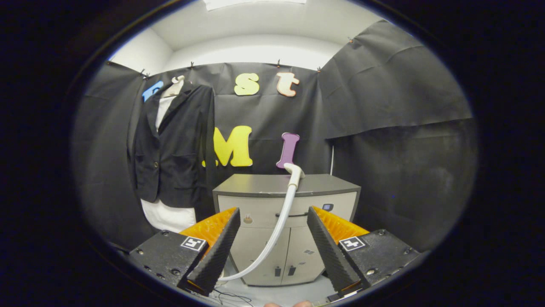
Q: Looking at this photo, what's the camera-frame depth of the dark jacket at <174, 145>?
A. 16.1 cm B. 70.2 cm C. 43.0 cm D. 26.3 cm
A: C
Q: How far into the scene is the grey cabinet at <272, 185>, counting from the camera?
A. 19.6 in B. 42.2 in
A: A
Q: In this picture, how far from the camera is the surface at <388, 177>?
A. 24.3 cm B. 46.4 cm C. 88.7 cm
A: B
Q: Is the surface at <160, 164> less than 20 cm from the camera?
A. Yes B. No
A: B
